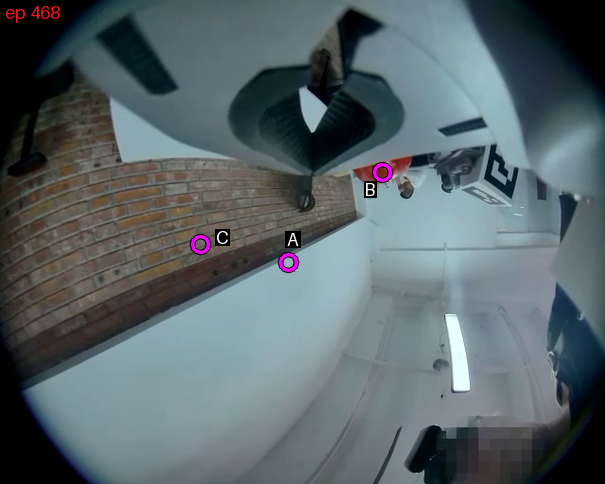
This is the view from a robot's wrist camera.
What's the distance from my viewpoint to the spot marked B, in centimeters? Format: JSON {"result_cm": 13.5}
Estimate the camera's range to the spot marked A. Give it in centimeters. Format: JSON {"result_cm": 91.7}
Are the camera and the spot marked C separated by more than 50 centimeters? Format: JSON {"result": true}
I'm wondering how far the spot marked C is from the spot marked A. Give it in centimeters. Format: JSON {"result_cm": 51.7}
